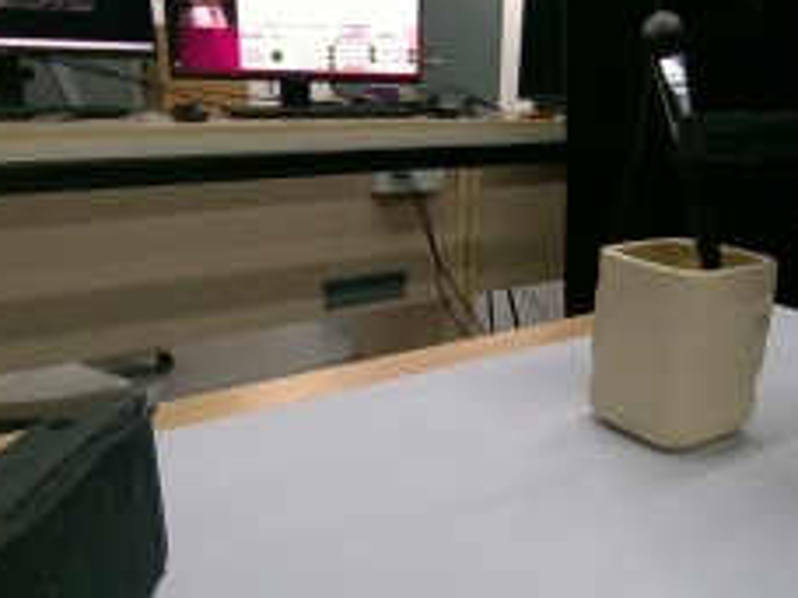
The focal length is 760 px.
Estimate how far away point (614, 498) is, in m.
0.39
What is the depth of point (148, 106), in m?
1.92
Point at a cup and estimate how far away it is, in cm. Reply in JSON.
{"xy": [680, 330], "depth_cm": 41.2}
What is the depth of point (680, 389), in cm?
42.4
